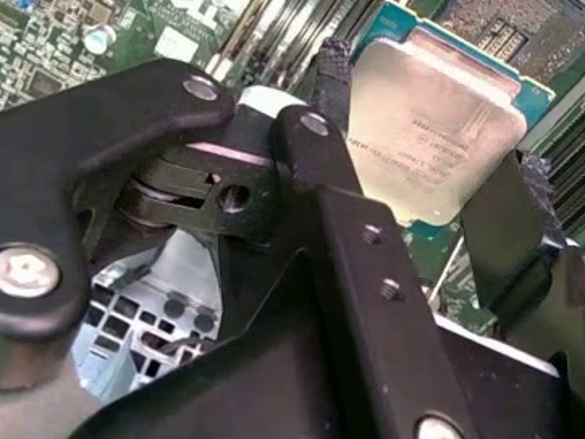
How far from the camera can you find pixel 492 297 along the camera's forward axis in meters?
0.13

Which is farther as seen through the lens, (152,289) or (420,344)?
(152,289)

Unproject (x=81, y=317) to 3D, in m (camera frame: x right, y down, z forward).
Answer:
(-0.021, 0.010, 0.067)

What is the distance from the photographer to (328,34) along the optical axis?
0.735 ft

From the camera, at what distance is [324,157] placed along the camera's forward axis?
0.10 m

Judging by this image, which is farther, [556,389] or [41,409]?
[556,389]

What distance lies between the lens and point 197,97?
0.10 m

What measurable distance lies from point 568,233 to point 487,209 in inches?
5.21

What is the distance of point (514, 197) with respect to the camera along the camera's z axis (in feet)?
0.45

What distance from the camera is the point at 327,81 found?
12.9cm

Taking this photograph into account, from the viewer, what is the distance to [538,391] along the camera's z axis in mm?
85

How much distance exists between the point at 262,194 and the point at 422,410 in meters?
0.05

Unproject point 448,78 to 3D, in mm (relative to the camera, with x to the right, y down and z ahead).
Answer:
(34, -31, 135)

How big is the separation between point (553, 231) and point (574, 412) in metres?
0.05

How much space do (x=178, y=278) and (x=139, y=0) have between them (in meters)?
0.15

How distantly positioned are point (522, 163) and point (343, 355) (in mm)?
91

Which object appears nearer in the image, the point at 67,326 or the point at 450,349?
the point at 67,326

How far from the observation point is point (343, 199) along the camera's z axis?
9.0cm

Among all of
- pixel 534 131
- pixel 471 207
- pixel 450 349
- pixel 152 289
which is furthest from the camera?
pixel 152 289

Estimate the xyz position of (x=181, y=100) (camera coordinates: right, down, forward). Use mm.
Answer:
(-17, -18, 101)

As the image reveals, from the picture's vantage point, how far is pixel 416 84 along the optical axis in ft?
0.45

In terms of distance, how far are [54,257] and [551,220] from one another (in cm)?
9.8

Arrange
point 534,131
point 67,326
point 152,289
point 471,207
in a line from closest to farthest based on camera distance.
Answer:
point 67,326
point 471,207
point 534,131
point 152,289
